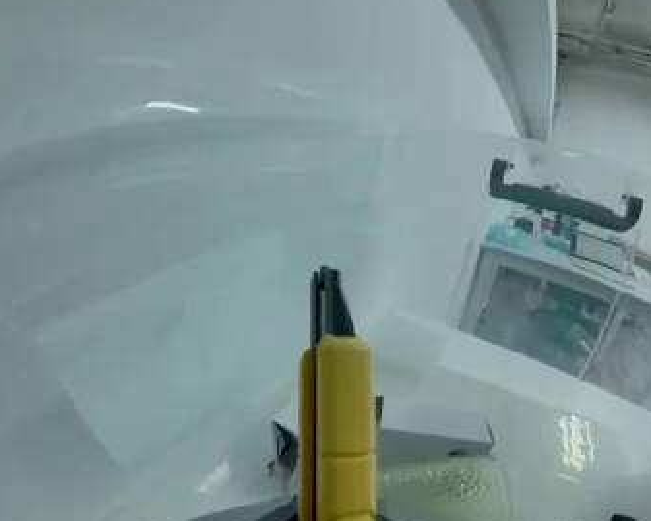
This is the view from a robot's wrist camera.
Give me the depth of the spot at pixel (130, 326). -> Approx. 0.158 metres.
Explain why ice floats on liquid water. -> Ice floats because it is less dense than liquid water.
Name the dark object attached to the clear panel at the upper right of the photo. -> A handle
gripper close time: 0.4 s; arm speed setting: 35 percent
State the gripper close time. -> The gripper close time is 0.4 s.
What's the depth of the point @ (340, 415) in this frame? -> Approx. 0.062 metres.
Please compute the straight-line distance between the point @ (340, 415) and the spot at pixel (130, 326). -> Approx. 0.157 metres.
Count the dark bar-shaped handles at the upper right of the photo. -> There is one dark bar-shaped handle.
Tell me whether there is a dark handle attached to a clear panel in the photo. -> Yes, a dark handle is attached to a clear panel.
